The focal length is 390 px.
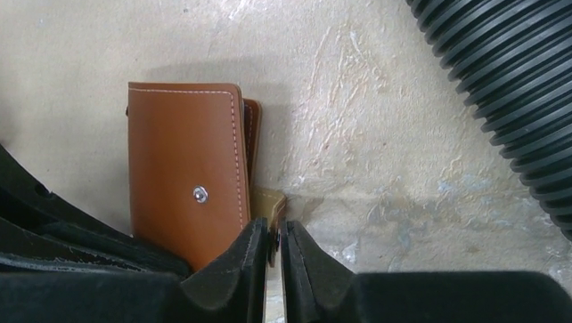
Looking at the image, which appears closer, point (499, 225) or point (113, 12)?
point (499, 225)

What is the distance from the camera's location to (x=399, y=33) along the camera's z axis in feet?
0.512

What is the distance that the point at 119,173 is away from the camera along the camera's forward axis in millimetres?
230

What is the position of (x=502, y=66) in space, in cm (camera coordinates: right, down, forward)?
(6.0, -2.6, 10.6)

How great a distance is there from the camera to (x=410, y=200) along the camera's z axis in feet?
0.538

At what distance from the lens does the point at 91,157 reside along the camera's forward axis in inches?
9.40

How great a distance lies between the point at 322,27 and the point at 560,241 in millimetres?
125

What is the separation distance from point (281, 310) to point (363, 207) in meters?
0.070

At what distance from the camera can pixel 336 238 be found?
7.09 inches

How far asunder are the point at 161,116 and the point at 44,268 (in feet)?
0.267

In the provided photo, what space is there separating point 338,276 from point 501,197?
0.318ft

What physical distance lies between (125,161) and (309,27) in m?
0.134

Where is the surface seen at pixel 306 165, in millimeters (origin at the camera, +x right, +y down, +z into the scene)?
(10, 2, 181)

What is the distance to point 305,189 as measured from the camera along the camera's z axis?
183mm

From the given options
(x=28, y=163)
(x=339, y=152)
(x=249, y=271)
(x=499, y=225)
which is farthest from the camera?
(x=28, y=163)

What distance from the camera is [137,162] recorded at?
0.671ft

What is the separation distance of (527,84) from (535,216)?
6.7 centimetres

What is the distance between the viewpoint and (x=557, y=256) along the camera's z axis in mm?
145

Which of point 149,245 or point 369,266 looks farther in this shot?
point 149,245

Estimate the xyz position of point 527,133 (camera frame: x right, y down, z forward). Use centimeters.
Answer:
(6.7, -0.8, 10.7)

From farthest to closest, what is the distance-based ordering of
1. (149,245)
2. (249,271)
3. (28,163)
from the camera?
(28,163) > (149,245) > (249,271)

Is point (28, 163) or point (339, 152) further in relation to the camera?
point (28, 163)

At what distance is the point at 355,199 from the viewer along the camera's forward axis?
0.570 feet
